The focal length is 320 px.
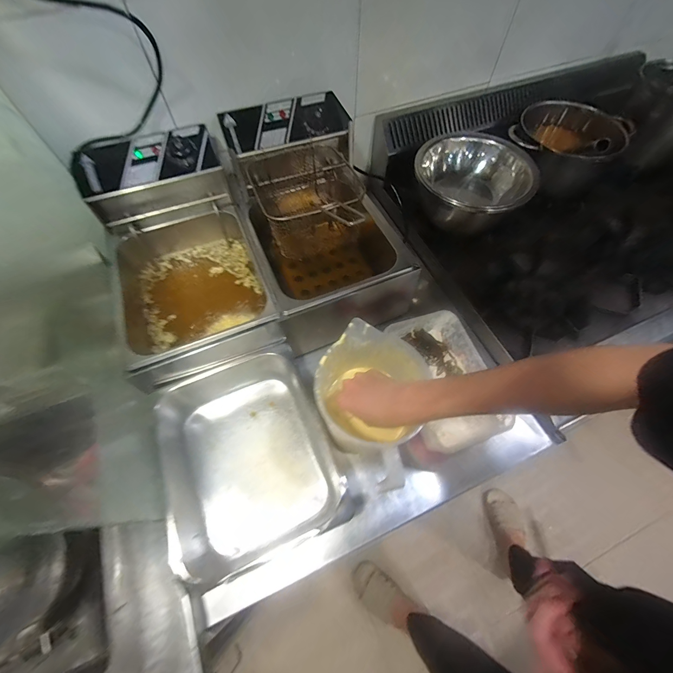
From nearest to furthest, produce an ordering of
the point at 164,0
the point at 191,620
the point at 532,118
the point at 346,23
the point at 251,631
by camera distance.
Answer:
the point at 191,620, the point at 164,0, the point at 346,23, the point at 532,118, the point at 251,631

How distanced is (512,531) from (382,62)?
1.492m

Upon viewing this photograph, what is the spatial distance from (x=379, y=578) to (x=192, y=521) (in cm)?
89.9

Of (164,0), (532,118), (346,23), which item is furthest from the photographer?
(532,118)

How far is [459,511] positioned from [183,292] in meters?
1.242

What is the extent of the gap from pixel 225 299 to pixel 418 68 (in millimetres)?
712

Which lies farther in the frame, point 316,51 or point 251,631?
point 251,631

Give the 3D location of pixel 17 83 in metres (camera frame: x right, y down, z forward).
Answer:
(-0.484, -0.385, 0.488)

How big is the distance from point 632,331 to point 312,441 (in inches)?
27.41

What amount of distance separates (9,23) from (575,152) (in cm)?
105.1

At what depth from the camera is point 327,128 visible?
0.654 meters

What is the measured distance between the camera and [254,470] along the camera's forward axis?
0.590m

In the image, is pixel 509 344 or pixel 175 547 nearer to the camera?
pixel 175 547

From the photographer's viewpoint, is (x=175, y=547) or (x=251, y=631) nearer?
(x=175, y=547)

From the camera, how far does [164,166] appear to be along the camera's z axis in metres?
0.614

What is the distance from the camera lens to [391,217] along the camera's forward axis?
896mm

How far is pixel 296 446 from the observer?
612mm

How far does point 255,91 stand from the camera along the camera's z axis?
0.639 m

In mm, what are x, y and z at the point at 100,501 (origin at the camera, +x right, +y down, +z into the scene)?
(-432, 302, 588)

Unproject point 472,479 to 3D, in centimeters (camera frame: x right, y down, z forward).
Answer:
(25.3, 26.5, 59.5)

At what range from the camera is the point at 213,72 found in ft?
1.941

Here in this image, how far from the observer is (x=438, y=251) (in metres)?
0.770

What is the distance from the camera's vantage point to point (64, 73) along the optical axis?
502 mm
